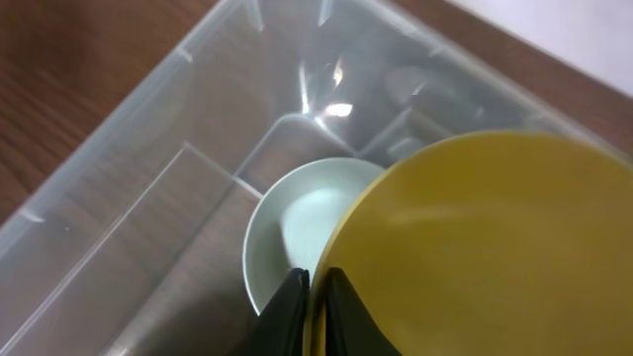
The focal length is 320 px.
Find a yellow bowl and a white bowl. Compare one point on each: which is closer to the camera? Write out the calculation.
Yellow bowl: pixel (480, 247), depth ~ 12.9 cm
White bowl: pixel (304, 204), depth ~ 24.4 cm
Comparison: 12.9 < 24.4
Closer: yellow bowl
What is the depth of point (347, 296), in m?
0.077
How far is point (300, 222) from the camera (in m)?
0.243
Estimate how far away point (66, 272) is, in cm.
13.8
